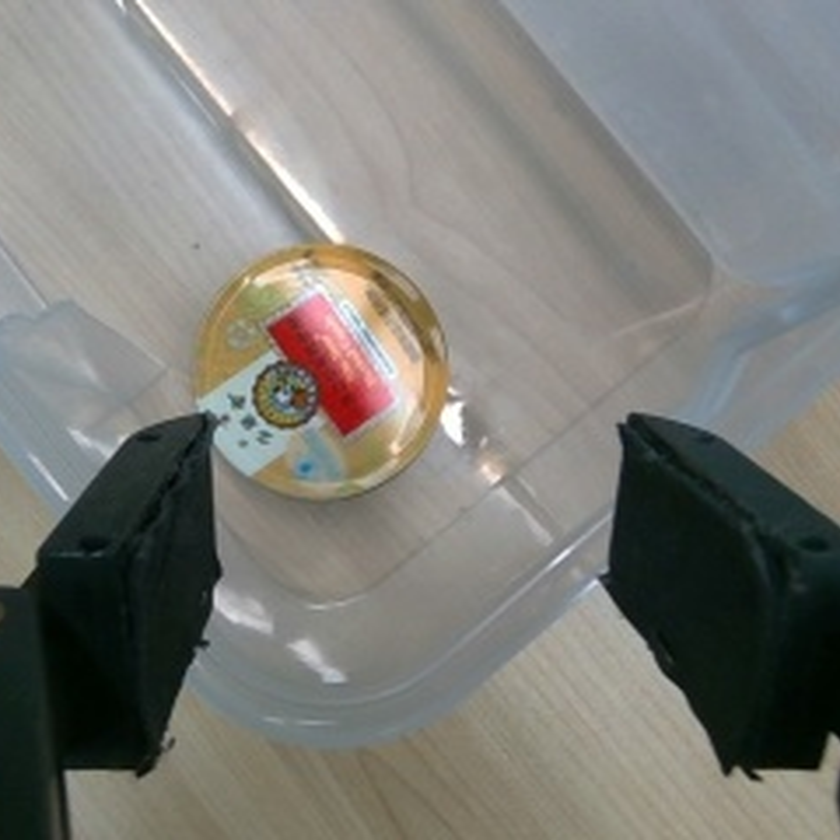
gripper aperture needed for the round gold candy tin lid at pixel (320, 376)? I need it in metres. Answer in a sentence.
The round gold candy tin lid at pixel (320, 376) measures 0.068 m across.

